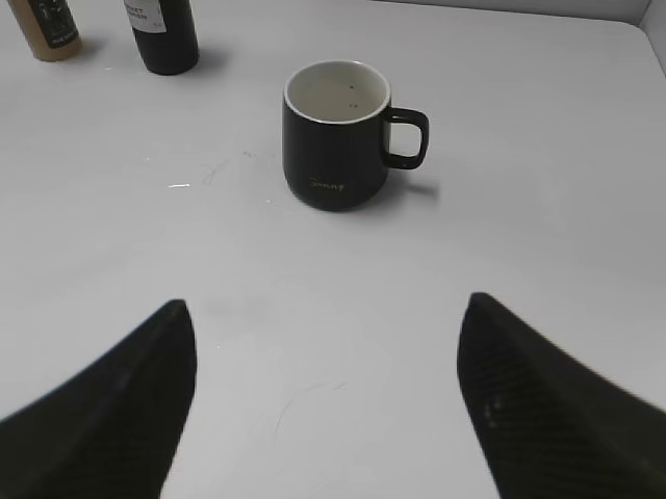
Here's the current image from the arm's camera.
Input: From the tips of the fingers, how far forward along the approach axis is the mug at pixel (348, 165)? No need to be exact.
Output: 26 cm
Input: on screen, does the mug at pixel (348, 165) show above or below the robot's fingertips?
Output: above
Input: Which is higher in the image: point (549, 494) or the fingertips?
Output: the fingertips
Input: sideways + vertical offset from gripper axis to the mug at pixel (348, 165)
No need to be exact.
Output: right by 2 cm; down by 4 cm
